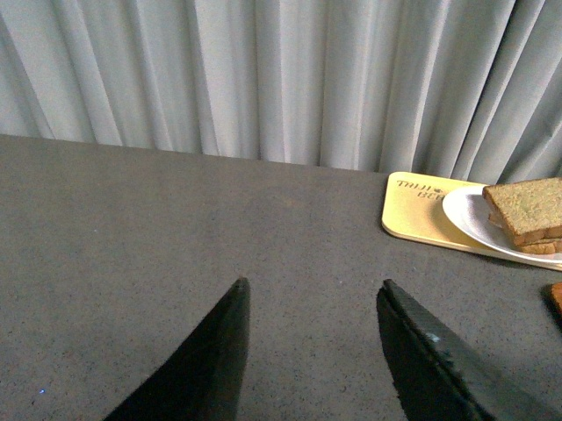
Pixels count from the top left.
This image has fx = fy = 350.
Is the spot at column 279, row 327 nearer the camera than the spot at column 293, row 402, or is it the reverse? spot at column 293, row 402
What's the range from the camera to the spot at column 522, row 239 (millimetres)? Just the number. 465
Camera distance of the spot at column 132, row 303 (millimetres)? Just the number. 409
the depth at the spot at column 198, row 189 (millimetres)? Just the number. 652
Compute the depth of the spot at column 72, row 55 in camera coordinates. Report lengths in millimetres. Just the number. 690
